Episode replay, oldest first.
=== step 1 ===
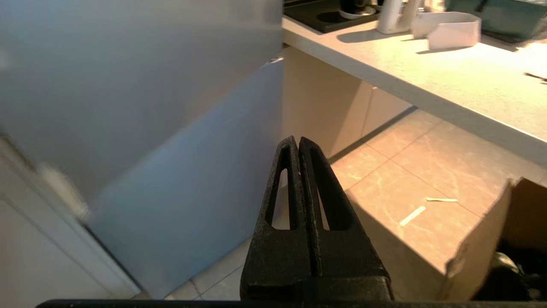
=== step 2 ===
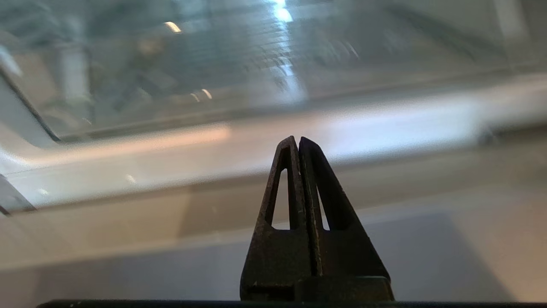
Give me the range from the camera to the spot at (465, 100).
about 0.8 feet
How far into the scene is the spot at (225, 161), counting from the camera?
about 0.9 feet
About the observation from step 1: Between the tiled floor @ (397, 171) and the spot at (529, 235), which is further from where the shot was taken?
the tiled floor @ (397, 171)
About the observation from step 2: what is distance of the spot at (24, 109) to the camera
about 0.7 feet
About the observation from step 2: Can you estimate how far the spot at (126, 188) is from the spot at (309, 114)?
about 0.6 feet
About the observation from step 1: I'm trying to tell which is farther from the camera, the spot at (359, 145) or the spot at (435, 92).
the spot at (359, 145)
